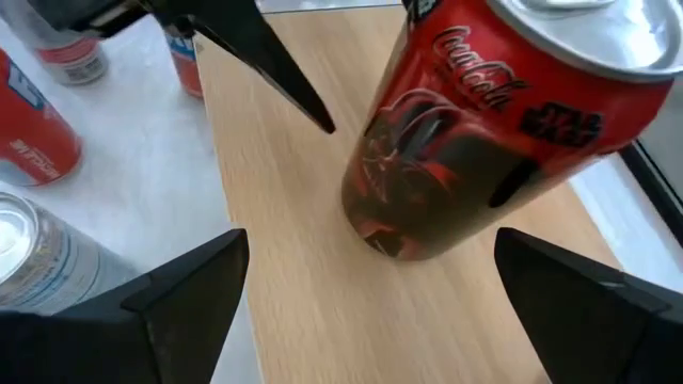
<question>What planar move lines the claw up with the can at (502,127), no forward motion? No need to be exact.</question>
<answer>The offset is 3 centimeters to the right and 4 centimeters up.</answer>
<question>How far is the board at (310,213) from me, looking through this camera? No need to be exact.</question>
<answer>It's roughly 17 centimeters from the lens.</answer>
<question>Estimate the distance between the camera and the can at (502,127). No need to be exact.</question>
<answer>I'd say 9 centimeters.</answer>
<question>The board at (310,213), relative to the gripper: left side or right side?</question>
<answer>left</answer>
